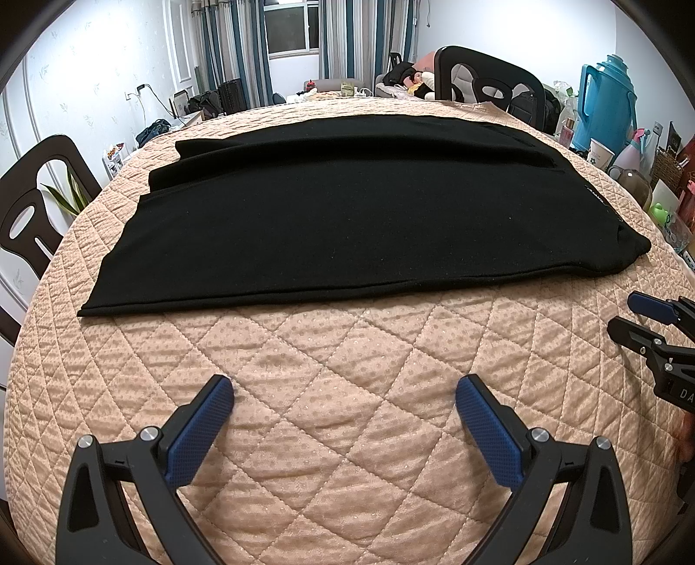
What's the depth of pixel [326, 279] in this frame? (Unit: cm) Around 14.4 centimeters.
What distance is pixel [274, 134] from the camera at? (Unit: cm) Around 28.8 centimeters.
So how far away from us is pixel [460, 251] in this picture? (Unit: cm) Around 15.6 centimeters.
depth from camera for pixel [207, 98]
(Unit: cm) Around 225.9 centimeters.
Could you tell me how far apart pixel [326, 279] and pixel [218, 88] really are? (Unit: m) Around 3.976 meters.
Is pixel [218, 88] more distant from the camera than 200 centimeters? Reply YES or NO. YES.
